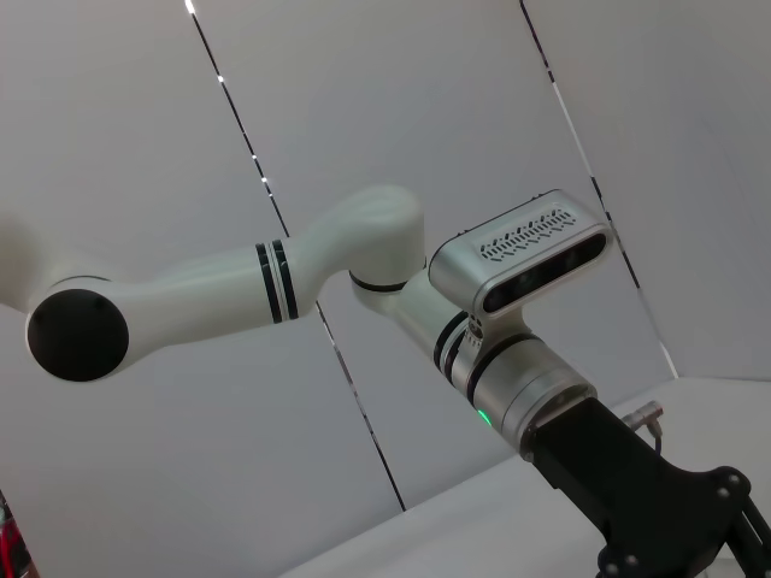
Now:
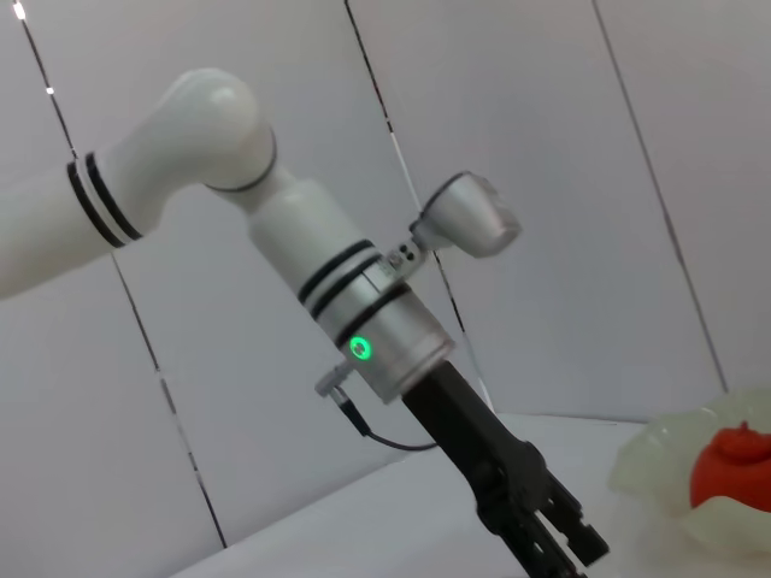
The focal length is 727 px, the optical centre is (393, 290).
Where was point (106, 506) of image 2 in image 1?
[293, 467]
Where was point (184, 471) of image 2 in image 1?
[362, 435]
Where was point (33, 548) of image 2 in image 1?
[231, 505]
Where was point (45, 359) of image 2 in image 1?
[232, 331]
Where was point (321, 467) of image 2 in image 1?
[492, 433]
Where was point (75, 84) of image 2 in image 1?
[243, 70]
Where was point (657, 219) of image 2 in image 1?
out of view
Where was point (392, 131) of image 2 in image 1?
[553, 84]
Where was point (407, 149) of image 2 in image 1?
[571, 101]
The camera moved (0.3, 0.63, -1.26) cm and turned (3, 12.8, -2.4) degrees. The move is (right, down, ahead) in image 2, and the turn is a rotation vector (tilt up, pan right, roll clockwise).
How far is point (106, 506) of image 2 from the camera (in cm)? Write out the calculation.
In image 1: (293, 467)
Lens distortion: small
Without the rotation = (293, 467) rotated by (-3, -12.8, 2.4) degrees = (107, 512)
Parallax in y = 512 - 506 = 6 px, too small to triangulate
Depth ≈ 89.8 cm
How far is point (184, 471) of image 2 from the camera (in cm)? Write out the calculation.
In image 1: (362, 435)
Lens distortion: small
Without the rotation = (362, 435) rotated by (-3, -12.8, 2.4) degrees = (186, 476)
Parallax in y = 476 - 471 = 5 px, too small to triangulate
Depth ≈ 93.7 cm
